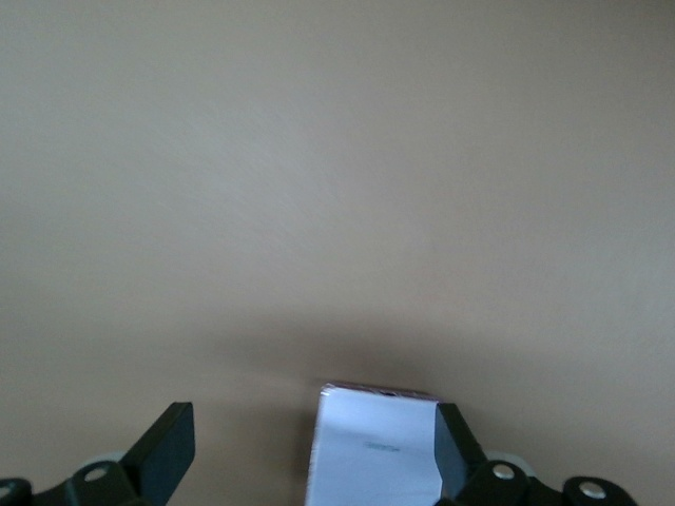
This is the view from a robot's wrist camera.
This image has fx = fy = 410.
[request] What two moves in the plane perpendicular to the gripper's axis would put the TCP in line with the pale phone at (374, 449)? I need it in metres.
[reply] Shift 0.027 metres right and 0.034 metres down.
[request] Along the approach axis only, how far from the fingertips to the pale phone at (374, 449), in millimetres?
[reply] 30 millimetres ahead.
